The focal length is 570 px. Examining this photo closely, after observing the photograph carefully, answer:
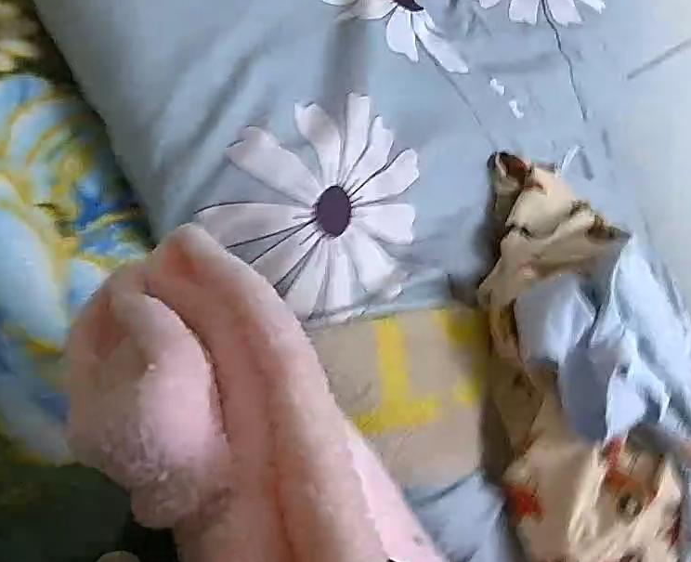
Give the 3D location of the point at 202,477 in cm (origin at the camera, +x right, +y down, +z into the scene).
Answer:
(-1.9, 2.8, 7.6)

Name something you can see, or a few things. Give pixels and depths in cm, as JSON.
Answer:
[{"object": "fluffy pink garment", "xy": [219, 440], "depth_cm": 8.0}, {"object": "light blue daisy quilt", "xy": [312, 94], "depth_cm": 33.6}]

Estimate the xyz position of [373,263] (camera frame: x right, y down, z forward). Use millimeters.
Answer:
(16, -10, 326)

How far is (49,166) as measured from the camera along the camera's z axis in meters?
0.27

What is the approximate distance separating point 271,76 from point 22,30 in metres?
0.16

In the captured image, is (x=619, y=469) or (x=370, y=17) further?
(x=370, y=17)

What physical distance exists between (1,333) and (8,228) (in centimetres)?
5.5

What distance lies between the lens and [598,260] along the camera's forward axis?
0.39 m

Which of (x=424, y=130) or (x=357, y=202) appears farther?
(x=424, y=130)

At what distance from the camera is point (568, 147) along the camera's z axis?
60.1 centimetres

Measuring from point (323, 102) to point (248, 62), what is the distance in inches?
2.06

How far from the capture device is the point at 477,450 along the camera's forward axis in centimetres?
34.1

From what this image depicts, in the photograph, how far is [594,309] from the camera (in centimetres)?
35.8

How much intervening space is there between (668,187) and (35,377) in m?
1.47

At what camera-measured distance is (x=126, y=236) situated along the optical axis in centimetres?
29.4

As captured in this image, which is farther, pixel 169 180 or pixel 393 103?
pixel 393 103

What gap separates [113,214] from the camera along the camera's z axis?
29.3 cm

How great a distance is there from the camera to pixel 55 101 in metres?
0.28
